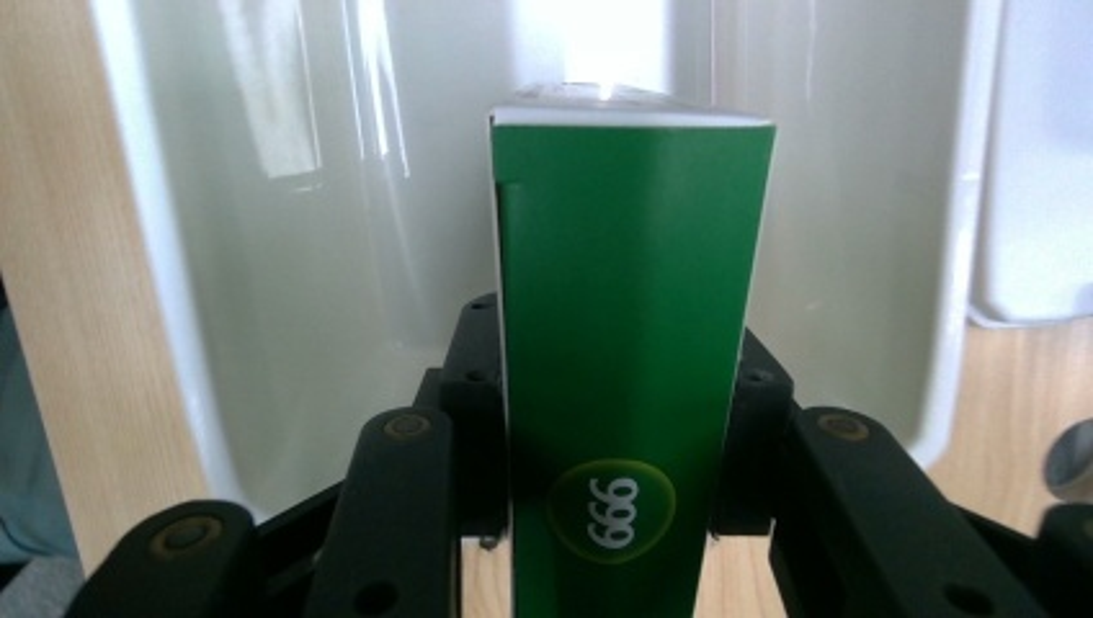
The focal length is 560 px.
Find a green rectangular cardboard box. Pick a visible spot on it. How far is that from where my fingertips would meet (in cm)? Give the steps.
Where the fingertips would meet: at (589, 341), depth ~ 11.2 cm
Green rectangular cardboard box: at (632, 171), depth ~ 6.3 cm
Forward = object depth - fingertip depth = 6.3 - 11.2 = -4.9 cm
Right of the fingertips ~ 0.1 cm
Down from the fingertips ~ -2.2 cm
Total distance = sqrt(forward**2 + right**2 + down**2) = sqrt((-4.9)**2 + 0.1**2 + (-2.2)**2) = 5.4 cm
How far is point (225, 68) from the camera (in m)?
0.219
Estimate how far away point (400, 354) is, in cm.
25.6
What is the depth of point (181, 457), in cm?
26.2
